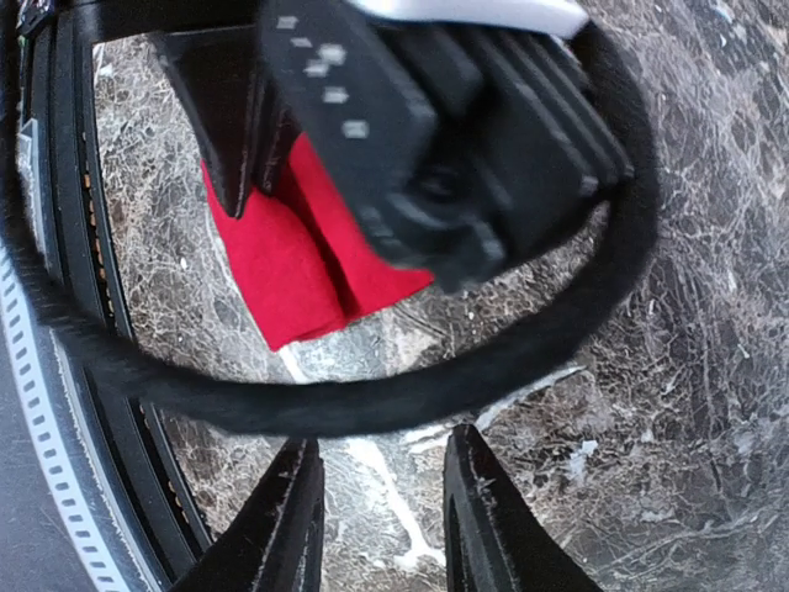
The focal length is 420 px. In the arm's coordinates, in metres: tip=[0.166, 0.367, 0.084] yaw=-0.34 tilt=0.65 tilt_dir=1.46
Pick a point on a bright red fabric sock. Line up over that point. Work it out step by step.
Bright red fabric sock: pixel (308, 274)
Where the gripper would land: (422, 384)
Error right in the picture ≈ -0.036 m
Error up in the picture ≈ 0.039 m
Picture right, in the arm's axes = (cos(yaw), sin(yaw)) = (cos(-0.34), sin(-0.34)) = (0.943, -0.333)
Picture up, in the arm's axes = (-sin(yaw), cos(yaw)) = (0.333, 0.943)
Move = error right × picture right + error up × picture up = -0.036 × (0.943, -0.333) + 0.039 × (0.333, 0.943) = (-0.021, 0.049) m
New position = tip + move = (0.166, 0.367) + (-0.021, 0.049) = (0.145, 0.416) m
Length of the move = √((-0.021)² + 0.049²) = 0.053 m
Lined up to begin with (within 0.02 m)? 0.053 ≥ 0.02, so no
